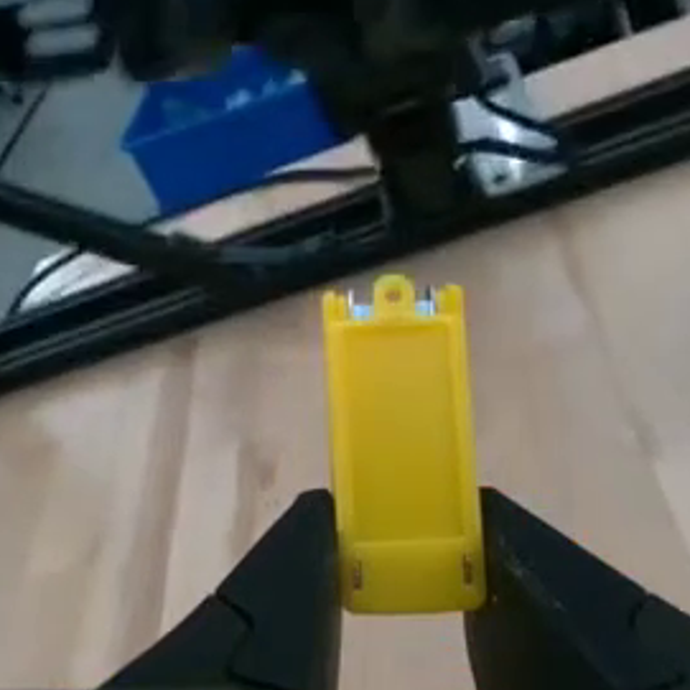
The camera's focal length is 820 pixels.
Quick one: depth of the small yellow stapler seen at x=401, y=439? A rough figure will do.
0.09 meters
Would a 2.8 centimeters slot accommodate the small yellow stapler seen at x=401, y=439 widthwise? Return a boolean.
true
